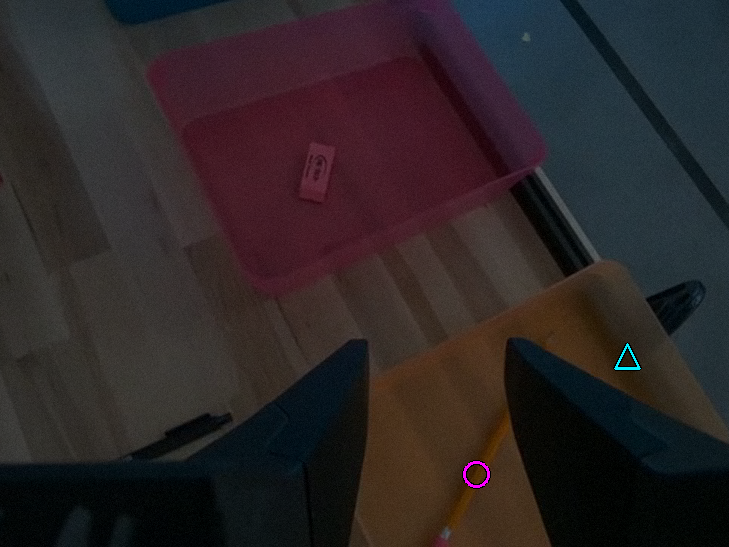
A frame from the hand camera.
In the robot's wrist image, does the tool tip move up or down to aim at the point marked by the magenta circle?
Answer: down
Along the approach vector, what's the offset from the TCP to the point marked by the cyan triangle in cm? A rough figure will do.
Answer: 26 cm
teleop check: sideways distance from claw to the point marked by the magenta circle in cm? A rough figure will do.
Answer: 5 cm to the right
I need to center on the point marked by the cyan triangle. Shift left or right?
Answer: right
